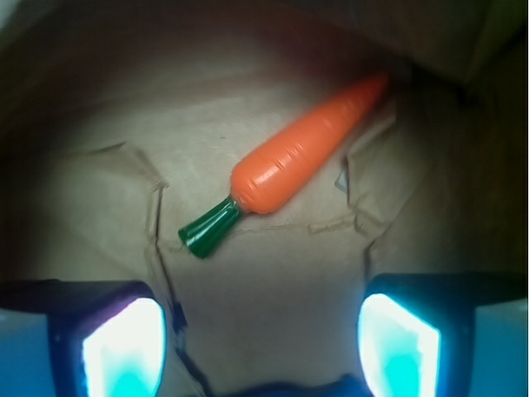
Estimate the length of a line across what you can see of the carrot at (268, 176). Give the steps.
Real size ≈ 13.5 cm
Edges: (187, 245), (387, 77)
Apparent size = sqrt((387 - 187)^2 + (245 - 77)^2) = 261 px
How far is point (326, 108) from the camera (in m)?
0.131
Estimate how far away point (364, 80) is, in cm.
13.9
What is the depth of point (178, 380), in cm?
13.8
